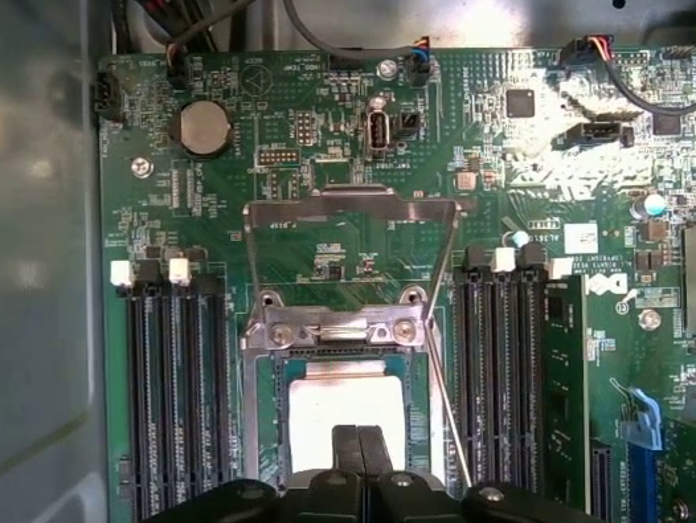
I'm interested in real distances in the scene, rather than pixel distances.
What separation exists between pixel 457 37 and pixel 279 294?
12.9 cm

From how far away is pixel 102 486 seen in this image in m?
0.191

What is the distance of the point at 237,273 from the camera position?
0.198m

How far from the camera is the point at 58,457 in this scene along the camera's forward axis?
0.522 ft

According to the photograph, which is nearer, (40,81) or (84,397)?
(40,81)

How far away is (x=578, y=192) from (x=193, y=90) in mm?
155

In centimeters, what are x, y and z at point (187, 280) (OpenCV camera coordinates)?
(-5.6, 0.6, 17.9)

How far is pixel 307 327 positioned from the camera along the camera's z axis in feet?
0.637

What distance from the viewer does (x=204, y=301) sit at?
19.2 cm

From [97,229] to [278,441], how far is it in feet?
0.348

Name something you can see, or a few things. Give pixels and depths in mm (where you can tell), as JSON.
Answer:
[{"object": "motherboard", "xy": [293, 129], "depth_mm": 202}, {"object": "lever", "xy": [450, 407], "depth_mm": 200}, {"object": "socket", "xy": [339, 332], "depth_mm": 194}, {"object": "cpu", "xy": [344, 401], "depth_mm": 190}, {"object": "load plate", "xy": [353, 209]}]

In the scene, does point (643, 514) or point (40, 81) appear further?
point (643, 514)

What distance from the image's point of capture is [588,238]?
0.208 metres

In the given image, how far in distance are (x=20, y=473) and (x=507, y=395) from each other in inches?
6.49

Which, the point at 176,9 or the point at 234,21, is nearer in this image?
the point at 176,9

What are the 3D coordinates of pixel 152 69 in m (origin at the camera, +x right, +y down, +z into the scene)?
(-0.075, -0.074, 0.199)

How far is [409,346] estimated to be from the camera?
0.196 meters

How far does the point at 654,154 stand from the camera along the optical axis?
212mm
